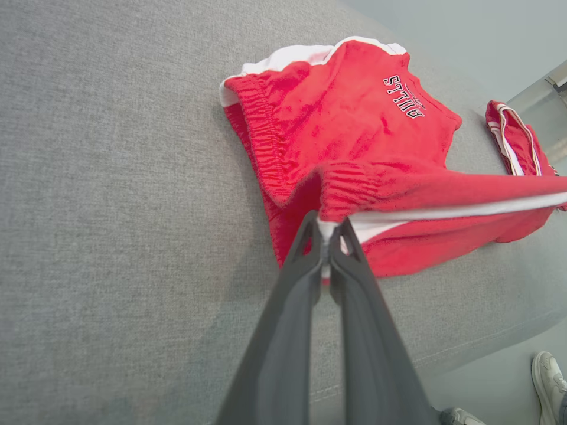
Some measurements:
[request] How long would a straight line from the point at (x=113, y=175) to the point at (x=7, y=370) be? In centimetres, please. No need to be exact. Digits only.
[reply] 10
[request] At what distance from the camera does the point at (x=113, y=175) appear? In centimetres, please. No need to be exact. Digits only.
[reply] 16
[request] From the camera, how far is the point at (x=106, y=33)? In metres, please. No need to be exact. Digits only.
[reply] 0.19
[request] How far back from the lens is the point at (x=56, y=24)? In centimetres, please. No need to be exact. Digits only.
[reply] 18
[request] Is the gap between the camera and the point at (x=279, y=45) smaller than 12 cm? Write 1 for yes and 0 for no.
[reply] 0
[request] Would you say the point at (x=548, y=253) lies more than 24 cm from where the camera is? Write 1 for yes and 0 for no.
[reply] 1
